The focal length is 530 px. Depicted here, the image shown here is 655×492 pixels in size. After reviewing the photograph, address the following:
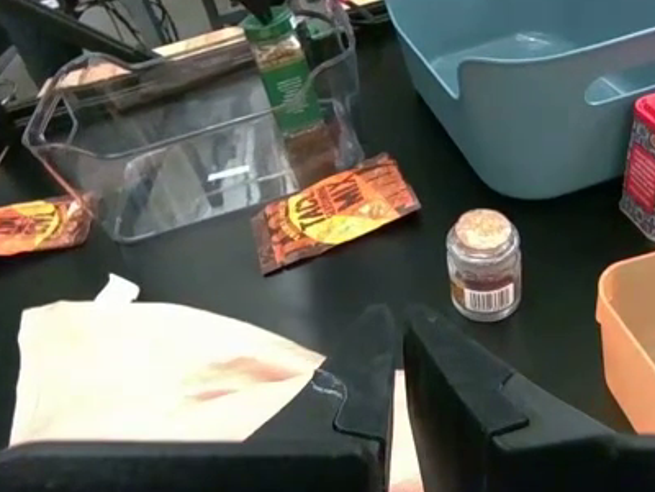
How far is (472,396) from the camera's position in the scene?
6.7 centimetres

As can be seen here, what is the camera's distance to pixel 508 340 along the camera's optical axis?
298 mm

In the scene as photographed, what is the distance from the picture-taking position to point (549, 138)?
318 mm

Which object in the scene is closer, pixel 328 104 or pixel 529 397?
pixel 529 397

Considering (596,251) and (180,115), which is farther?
(180,115)

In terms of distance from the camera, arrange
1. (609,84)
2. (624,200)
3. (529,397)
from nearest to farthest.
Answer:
1. (529,397)
2. (609,84)
3. (624,200)

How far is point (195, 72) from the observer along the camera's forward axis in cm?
63.1

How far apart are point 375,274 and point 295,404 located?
0.30m

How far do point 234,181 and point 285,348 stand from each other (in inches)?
7.07

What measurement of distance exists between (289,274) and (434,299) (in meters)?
0.11

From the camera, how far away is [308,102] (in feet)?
1.27

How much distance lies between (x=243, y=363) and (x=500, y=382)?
241 mm

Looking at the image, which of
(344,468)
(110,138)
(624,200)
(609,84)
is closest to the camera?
(344,468)

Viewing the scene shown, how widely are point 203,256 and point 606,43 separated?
1.003ft

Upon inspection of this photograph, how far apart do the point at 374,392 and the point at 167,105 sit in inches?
24.52

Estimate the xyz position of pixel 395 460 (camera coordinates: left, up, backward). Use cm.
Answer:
(-2.7, -8.3, -20.6)

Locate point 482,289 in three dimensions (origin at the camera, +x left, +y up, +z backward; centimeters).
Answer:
(-8.6, -2.4, -29.2)

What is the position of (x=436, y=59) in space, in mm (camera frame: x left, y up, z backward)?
(-111, 188, -530)

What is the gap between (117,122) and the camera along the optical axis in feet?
2.05

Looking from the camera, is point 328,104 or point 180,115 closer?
point 328,104

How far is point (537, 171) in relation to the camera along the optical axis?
0.34 metres

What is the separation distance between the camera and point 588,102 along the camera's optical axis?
0.30 m

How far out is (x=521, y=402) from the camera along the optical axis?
0.213ft
